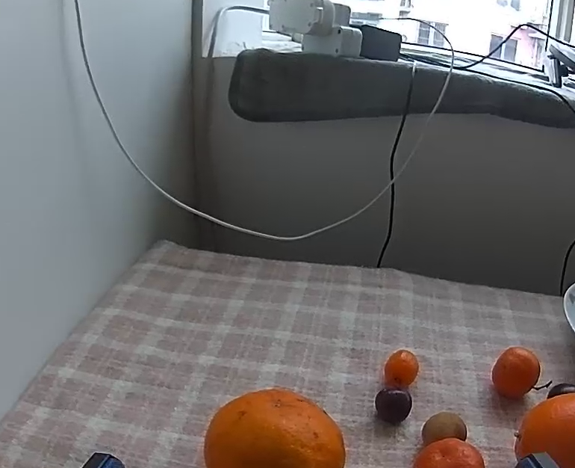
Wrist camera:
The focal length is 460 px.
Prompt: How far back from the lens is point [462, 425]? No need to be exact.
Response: Somewhere near 245 mm.

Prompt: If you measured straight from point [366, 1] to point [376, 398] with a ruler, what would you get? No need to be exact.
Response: Approximately 1205 mm.

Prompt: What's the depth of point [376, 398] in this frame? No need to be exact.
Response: It's 278 mm away.

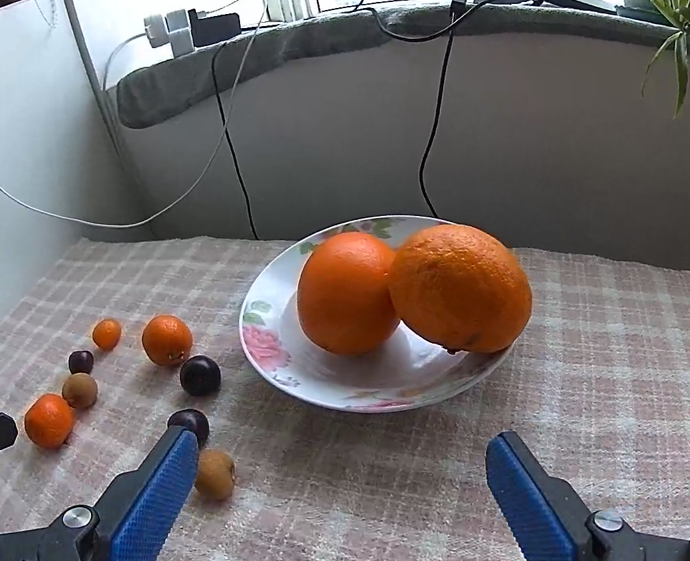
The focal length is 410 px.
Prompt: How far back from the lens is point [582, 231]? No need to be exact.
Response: Somewhere near 410 mm.

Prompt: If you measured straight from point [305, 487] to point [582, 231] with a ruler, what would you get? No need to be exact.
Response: Approximately 399 mm.

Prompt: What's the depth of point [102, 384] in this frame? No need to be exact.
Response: It's 278 mm away.

